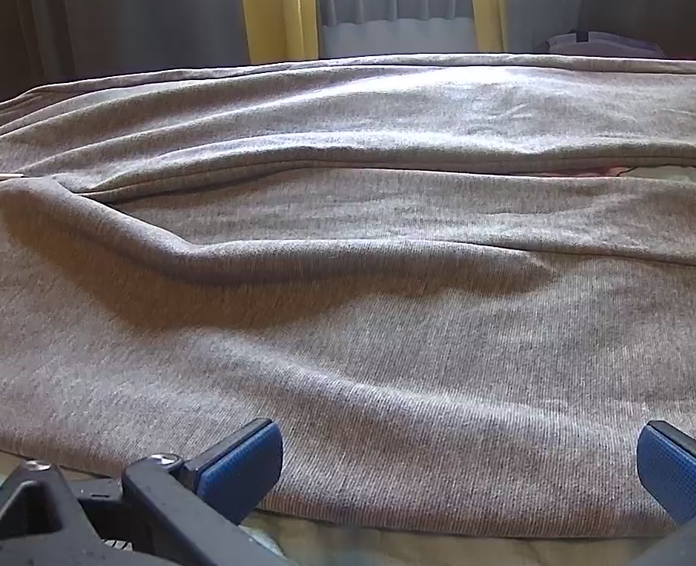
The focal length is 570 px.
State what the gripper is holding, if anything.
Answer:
Nothing, the jaws are open
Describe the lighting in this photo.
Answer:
Daylight from behind, with a dim background
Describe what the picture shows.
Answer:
An open gripper with blue pads is in front of a greyish-beige knit garment, apparently pants, laid out on a surface, with grey and yellow curtains in the background.
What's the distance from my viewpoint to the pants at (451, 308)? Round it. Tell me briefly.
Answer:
Its depth is about 26 centimetres.
